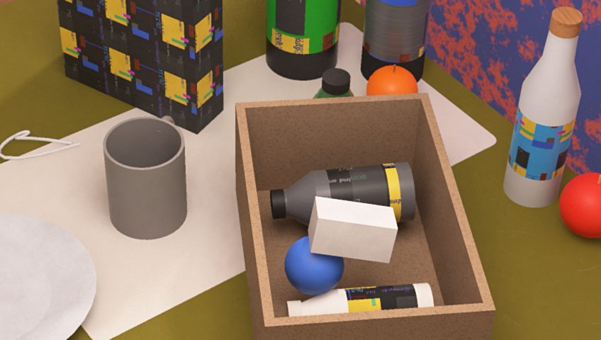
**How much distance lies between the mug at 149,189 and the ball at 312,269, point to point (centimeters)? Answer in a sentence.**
The vector from the mug at 149,189 to the ball at 312,269 has a length of 19.8 cm.

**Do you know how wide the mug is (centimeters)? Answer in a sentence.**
A grasp on the mug requires a jaw opening of about 7.9 cm.

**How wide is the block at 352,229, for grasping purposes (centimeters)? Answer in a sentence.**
To fit around the block at 352,229, the fingers should spread 5.2 cm.

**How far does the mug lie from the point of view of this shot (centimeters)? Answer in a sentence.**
The scene depth at the mug is 125.5 cm.

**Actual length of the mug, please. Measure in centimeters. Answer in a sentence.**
Based on the photo, the length of the mug is estimated at 12.7 cm.

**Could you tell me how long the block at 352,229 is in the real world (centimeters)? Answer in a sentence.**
From one end to the other, the block at 352,229 is roughly 8.1 cm.

